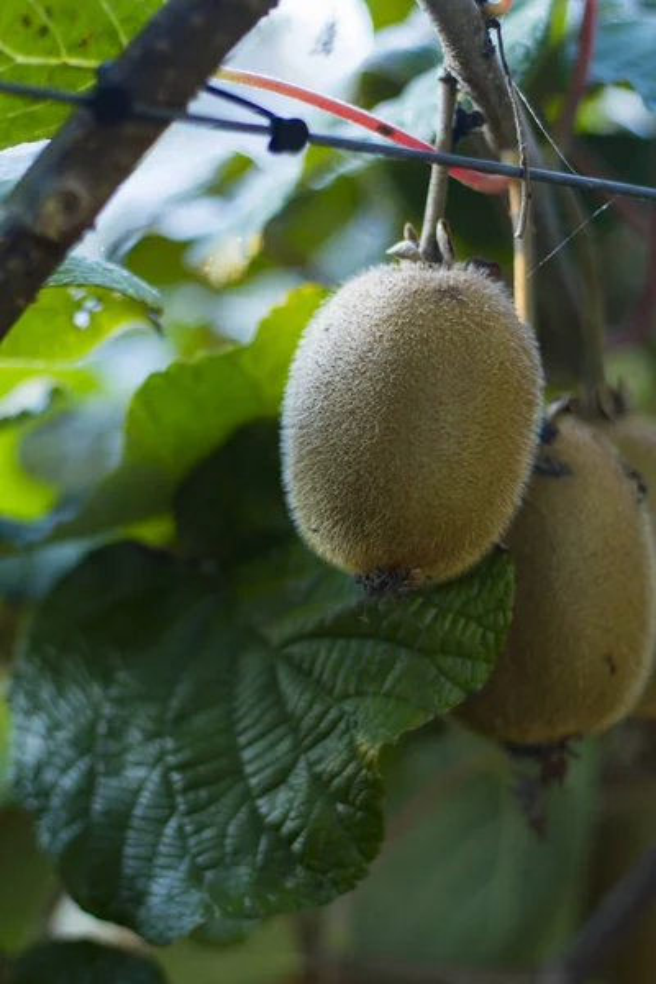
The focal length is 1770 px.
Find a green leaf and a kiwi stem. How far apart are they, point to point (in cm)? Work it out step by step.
Green leaf: at (228, 727), depth: about 39.9 cm
Kiwi stem: at (589, 310), depth: about 43.7 cm
Difference across the image: about 13.1 cm
Depth difference = 43.7 - 39.9 = 3.8 cm
Total distance = sqrt(difference across the image^2 + depth difference^2) = sqrt(13.1^2 + 3.8^2) = 13.6 cm
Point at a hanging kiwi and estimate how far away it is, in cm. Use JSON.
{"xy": [410, 420], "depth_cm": 33.1}
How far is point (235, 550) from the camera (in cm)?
45.3
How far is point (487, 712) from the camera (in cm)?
37.7
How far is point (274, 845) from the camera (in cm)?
37.5
